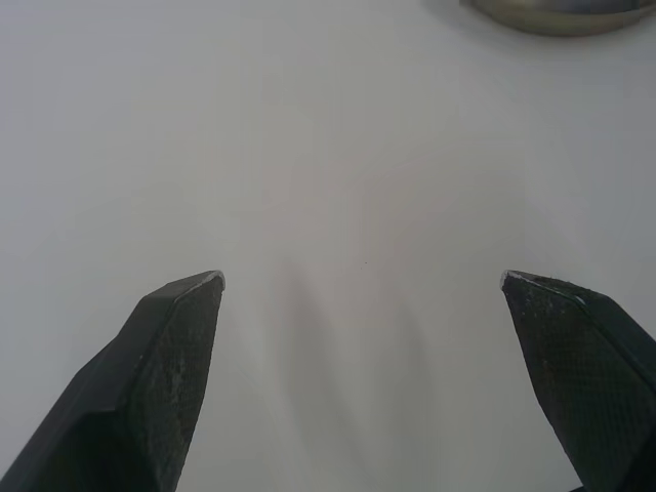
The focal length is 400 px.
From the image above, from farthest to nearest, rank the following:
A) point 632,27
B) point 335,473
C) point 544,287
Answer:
point 632,27 → point 335,473 → point 544,287

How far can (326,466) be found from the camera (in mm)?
134

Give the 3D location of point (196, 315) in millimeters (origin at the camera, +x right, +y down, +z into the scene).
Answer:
(-27, 14, 81)

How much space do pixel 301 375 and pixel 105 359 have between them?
0.295 feet

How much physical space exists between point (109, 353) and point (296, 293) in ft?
0.30

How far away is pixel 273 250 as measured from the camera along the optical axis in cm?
15.6

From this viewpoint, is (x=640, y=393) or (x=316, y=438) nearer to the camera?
(x=640, y=393)

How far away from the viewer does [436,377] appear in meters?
0.14

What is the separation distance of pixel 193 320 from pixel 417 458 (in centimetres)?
9.5

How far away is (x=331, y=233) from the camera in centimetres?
15.6

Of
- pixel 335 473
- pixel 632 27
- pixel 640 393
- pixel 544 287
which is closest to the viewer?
pixel 640 393

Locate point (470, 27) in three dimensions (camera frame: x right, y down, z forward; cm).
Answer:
(6.1, -9.4, 17.1)

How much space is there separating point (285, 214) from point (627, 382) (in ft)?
0.40

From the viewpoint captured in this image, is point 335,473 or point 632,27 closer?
point 335,473

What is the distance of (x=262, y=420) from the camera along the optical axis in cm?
13.8

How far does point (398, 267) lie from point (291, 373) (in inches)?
2.14

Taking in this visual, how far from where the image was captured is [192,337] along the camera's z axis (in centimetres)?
7.8

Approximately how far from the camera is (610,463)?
64 millimetres

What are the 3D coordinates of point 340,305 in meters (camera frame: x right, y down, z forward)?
(0.004, 0.022, 0.148)

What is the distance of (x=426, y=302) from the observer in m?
0.14

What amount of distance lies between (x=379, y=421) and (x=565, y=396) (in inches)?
2.91

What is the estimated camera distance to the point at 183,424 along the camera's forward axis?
0.07 metres
